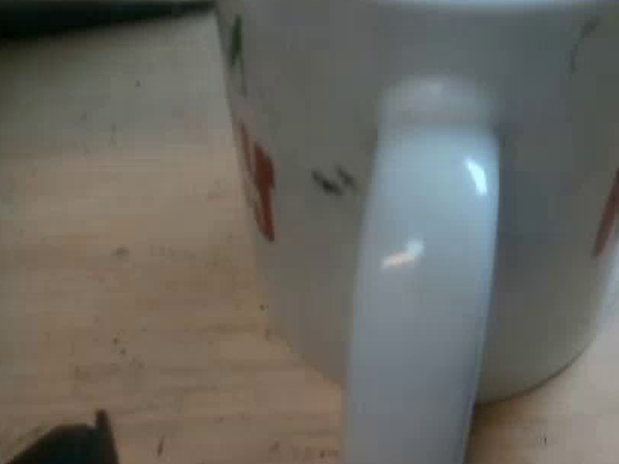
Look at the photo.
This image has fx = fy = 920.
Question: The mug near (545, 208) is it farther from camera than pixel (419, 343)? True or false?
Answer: True.

